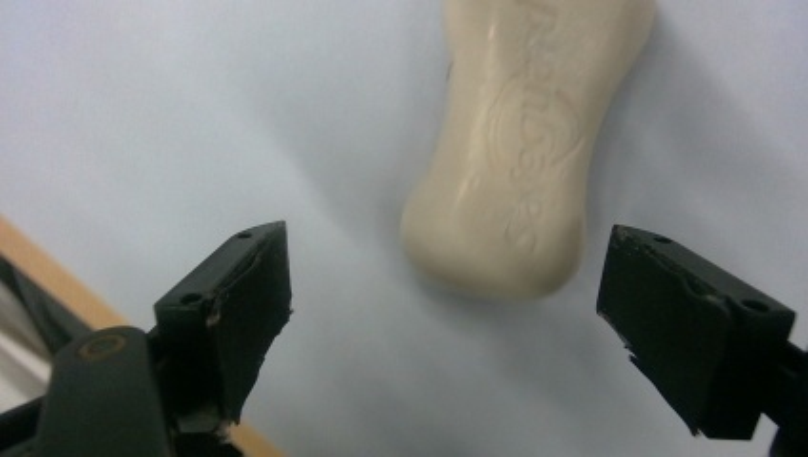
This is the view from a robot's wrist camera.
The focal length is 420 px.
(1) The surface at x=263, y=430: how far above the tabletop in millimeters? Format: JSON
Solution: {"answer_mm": 0}
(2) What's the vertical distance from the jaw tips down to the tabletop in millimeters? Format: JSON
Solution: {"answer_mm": 27}
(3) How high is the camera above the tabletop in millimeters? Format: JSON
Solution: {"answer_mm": 134}
